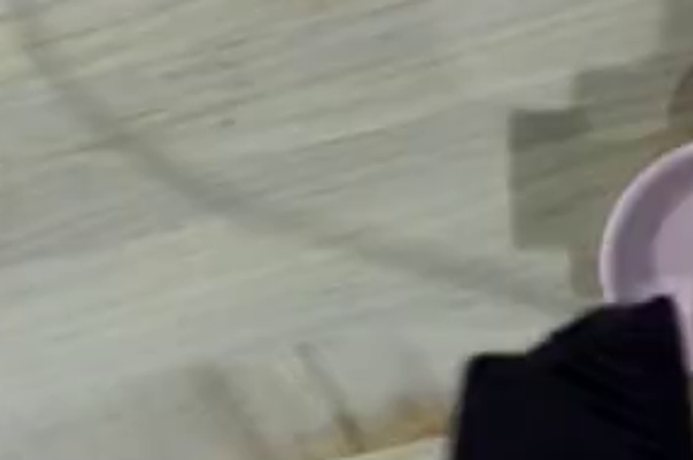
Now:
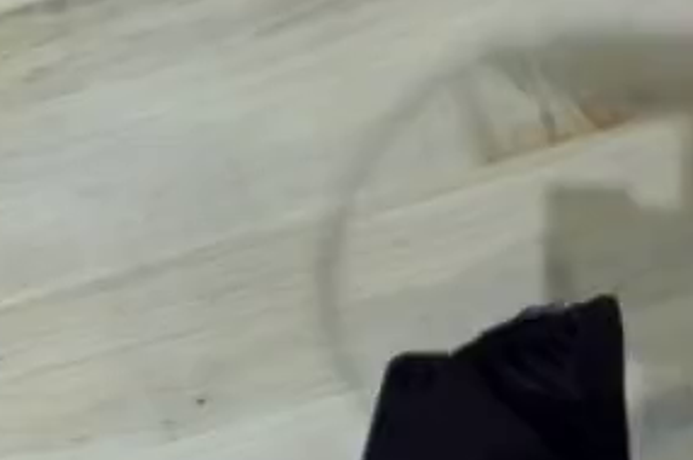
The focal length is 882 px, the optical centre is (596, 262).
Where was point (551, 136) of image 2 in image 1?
[354, 444]
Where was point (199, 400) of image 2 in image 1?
out of view
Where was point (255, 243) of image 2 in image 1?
out of view
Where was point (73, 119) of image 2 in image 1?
out of view
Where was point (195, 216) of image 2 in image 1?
out of view
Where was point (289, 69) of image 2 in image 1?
out of view
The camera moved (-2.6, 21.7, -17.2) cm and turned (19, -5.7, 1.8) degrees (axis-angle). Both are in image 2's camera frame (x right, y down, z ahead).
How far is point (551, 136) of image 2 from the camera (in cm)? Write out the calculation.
Same point in image 1: (354, 444)
Lens distortion: small
Without the rotation = (354, 444) rotated by (-19, 5.7, -1.8) degrees = (432, 784)
Parallax in y = 784 − 136 = 648 px
Pixels from centre = 784 − 262 = 522 px
Depth = (focal length × move down − pixels from centre × move ahead) / parallax = (882 × 21.7 − 522 × (-17.2)) / 648 = (19139.4 − (-8978.4)) / 648 = 28117.8 / 648 = 43.4 cm
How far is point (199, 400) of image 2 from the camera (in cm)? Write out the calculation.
Same point in image 1: out of view, so can't triangulate
Depth by eye ≈ 45.6 cm
